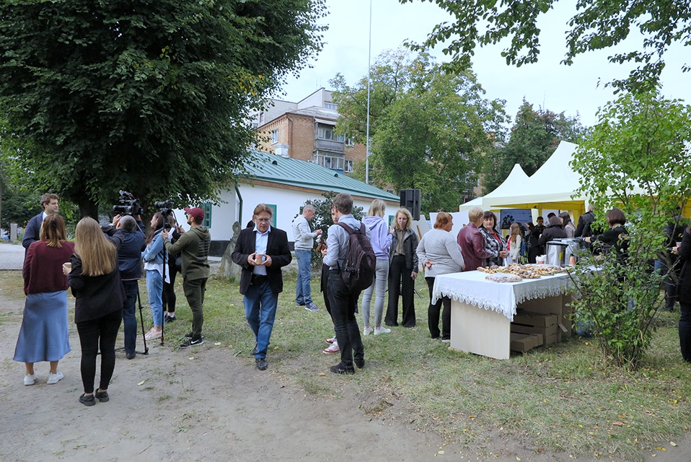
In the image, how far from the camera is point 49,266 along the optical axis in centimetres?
507

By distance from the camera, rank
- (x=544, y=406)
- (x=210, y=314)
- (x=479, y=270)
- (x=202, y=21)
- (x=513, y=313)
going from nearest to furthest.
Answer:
(x=544, y=406), (x=513, y=313), (x=479, y=270), (x=210, y=314), (x=202, y=21)

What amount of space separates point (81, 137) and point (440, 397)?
36.9 feet

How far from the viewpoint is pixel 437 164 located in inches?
1521

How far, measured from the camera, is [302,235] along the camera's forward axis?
10273 mm

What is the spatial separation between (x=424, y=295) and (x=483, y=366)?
19.6ft

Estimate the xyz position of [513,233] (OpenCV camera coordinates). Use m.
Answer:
(4.48, 0.07, 12.99)

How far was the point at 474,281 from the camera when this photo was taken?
5.88m

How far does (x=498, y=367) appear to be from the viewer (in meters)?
5.51

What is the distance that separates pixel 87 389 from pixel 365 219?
412cm

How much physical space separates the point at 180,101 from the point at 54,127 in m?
2.99

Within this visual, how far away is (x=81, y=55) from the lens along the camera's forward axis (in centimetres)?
1148

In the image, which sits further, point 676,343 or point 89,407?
point 676,343

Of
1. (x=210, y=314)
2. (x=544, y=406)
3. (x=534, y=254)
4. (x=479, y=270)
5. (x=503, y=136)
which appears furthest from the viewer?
(x=503, y=136)

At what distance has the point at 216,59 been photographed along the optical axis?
41.2 ft

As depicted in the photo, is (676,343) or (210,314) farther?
(210,314)

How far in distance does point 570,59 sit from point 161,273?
8.69 meters

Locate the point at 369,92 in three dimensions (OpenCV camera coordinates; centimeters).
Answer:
(193, -1103, 3903)

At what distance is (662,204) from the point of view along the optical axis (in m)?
6.13

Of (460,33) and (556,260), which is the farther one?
(460,33)

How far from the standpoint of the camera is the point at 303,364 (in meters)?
5.85

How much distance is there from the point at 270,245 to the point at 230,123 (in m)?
9.97

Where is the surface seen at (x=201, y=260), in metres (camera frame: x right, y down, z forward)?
(-1.97, 0.40, 6.68)
